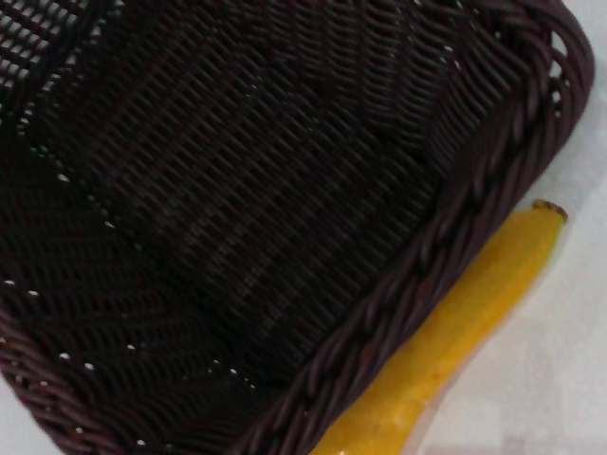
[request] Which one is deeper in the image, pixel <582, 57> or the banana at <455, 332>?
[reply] the banana at <455, 332>
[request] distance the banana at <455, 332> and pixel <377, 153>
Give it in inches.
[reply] 3.6 inches
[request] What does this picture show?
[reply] An empty dark woven basket sits on a pale surface, with a yellow banana-like fruit partly hidden beside it.
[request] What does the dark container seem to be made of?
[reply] It seems to be made of woven wicker or plastic strands.
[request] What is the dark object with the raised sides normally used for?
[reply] holding or carrying things
